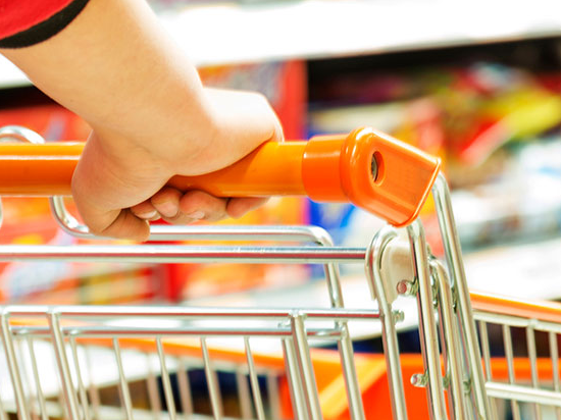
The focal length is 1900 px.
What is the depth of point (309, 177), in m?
1.181
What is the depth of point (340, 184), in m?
1.167
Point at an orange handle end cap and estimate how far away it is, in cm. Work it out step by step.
Position in the image: (370, 173)
Edge pixels: (304, 159), (430, 188)
Apparent size = √((430 - 304)² + (188 - 159)²) = 129 px
Physical size ≈ 8.1 cm
Distance = focal length × physical size / apparent size = 1900 × 8.1 / 129 = 119.3 cm
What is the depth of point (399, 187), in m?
1.192
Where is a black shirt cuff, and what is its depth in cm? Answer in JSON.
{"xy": [54, 19], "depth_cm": 104.2}
